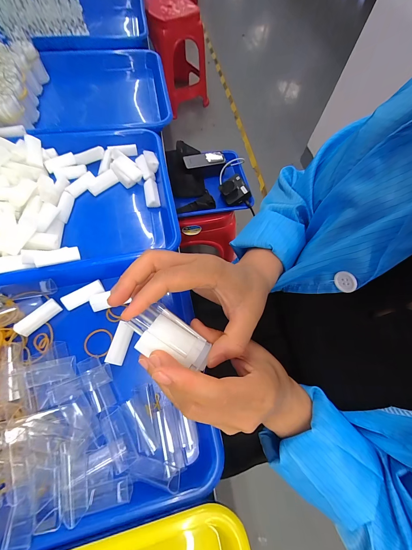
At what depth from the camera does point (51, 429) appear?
22.5cm

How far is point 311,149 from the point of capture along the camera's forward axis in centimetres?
139.8

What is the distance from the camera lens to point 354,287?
0.20 m

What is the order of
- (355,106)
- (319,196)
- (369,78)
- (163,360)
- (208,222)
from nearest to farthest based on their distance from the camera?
(163,360) < (319,196) < (208,222) < (369,78) < (355,106)

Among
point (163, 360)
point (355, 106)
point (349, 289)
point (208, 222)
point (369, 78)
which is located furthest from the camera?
point (355, 106)

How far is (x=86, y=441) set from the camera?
0.22 m

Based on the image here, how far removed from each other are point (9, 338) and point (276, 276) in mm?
303

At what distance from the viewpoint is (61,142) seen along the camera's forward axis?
1.242 ft

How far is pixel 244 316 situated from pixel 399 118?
0.20 metres

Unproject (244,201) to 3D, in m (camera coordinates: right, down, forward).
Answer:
(0.114, -0.215, 0.690)

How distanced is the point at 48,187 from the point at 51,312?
0.18 metres

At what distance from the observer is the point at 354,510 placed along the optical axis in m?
0.20

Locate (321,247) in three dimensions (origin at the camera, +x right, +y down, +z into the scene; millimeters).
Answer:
(120, -29, 245)

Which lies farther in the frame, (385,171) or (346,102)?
(346,102)

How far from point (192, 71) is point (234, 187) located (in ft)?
5.48

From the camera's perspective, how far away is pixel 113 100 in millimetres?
569

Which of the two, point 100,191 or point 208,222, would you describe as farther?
point 208,222

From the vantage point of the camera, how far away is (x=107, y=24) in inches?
26.87

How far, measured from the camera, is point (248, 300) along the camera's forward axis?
204 mm

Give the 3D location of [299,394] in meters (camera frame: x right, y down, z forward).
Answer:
(0.090, 0.116, 0.228)

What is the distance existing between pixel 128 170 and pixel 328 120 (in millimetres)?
1375

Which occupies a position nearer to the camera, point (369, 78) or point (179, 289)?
point (179, 289)

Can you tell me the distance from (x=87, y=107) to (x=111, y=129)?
26.3 cm
